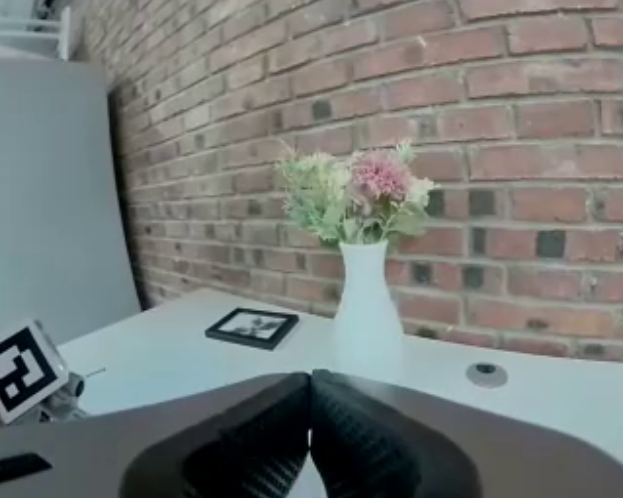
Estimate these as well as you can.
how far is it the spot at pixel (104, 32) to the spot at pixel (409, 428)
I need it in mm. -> 1563 mm
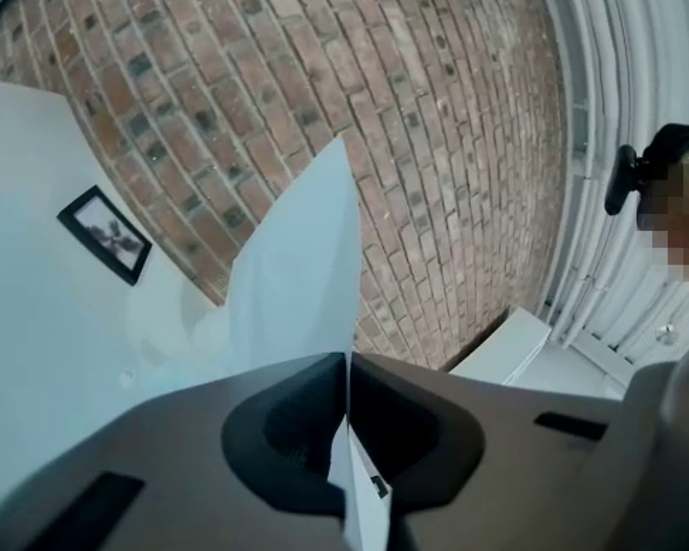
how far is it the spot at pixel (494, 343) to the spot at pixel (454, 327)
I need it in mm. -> 451 mm
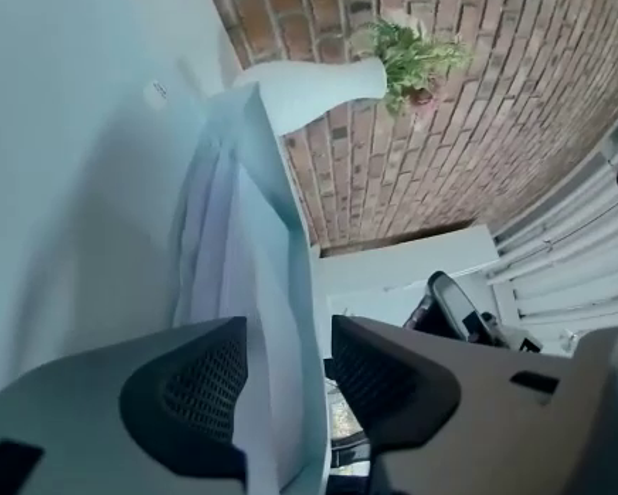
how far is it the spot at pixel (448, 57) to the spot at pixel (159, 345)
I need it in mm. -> 367 mm
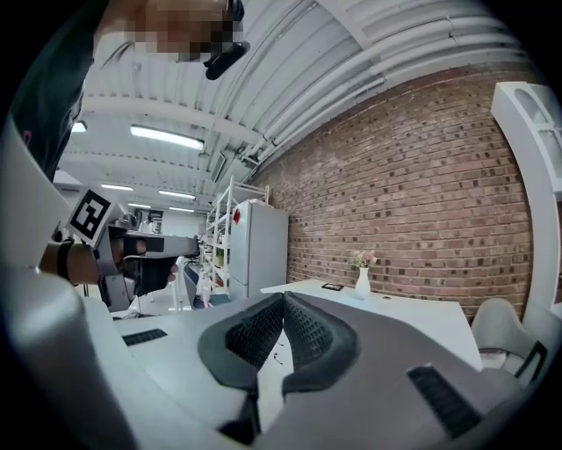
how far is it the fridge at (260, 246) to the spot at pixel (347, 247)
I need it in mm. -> 860 mm
